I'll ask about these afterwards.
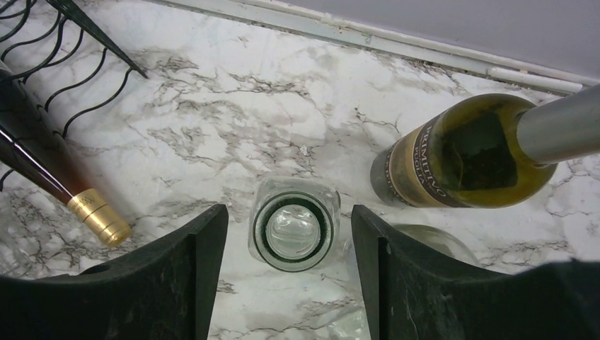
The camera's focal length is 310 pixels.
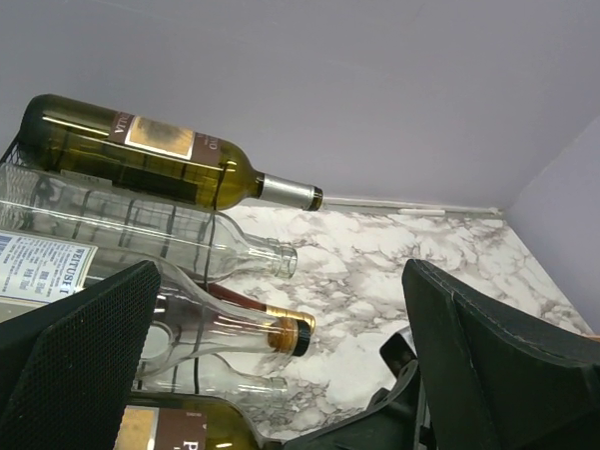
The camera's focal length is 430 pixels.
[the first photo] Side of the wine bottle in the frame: left.
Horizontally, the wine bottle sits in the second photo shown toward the left.
